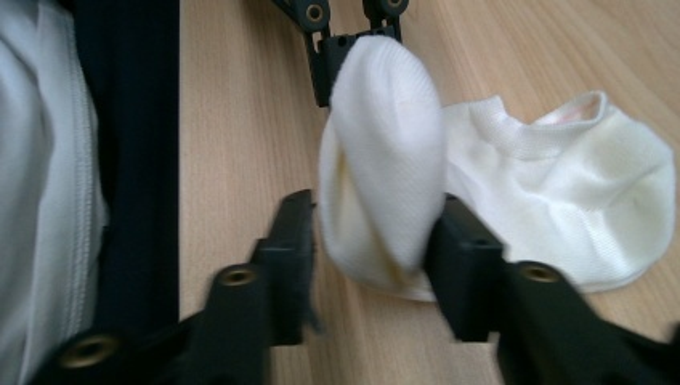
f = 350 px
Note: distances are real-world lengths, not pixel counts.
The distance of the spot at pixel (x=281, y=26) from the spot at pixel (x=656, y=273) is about 208 mm.
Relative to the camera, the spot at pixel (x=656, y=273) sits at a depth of 146 mm.
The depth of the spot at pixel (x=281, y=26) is 183 mm.
